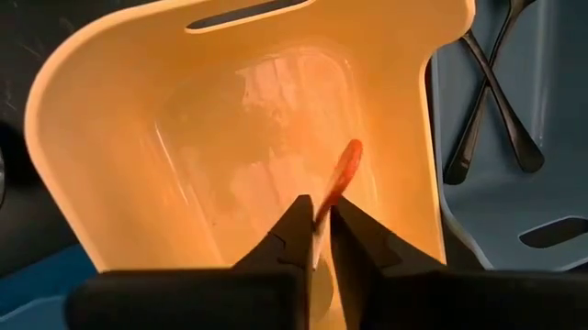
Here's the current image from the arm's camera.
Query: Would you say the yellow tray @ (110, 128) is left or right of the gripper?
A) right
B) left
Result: B) left
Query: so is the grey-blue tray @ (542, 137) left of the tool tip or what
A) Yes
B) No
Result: B) No
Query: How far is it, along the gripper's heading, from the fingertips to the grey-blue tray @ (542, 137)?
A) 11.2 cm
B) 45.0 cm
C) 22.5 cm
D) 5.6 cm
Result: A) 11.2 cm
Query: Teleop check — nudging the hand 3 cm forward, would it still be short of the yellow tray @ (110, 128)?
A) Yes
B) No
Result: B) No
